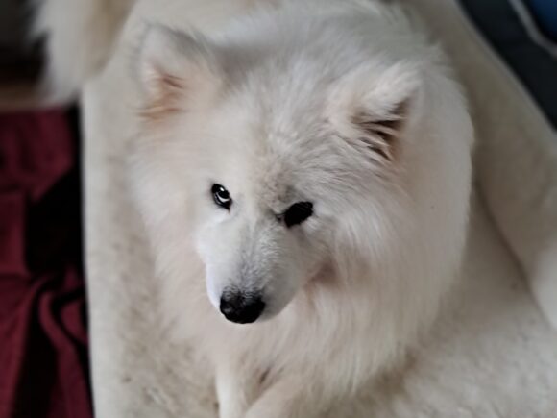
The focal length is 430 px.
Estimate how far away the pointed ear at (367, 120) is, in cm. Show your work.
Opposite edges: (374, 67), (374, 166)
Real span ≈ 9.9 cm
Span in the image = 166 − 67 = 99 px
Depth = focal length × real span / span in the image = 430 × 9.9 / 99 = 43.0 cm
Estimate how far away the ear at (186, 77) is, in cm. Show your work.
Opposite edges: (159, 24), (159, 119)
Real span ≈ 9.7 cm
Span in the image = 119 − 24 = 95 px
Depth = focal length × real span / span in the image = 430 × 9.7 / 95 = 43.9 cm
